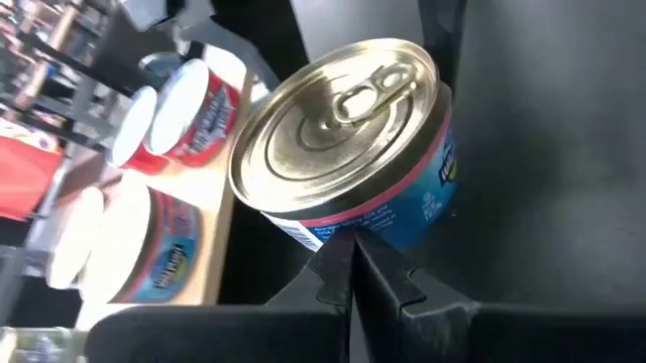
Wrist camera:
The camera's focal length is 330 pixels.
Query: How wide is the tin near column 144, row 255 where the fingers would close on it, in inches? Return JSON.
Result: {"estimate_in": 2.6}
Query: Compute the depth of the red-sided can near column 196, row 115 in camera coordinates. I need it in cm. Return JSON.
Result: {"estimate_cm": 23.5}
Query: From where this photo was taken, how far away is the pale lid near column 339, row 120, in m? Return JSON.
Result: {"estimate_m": 0.115}
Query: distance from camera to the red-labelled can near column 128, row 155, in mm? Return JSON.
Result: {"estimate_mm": 289}
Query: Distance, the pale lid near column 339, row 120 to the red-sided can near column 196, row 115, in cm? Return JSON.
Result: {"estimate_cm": 15.8}
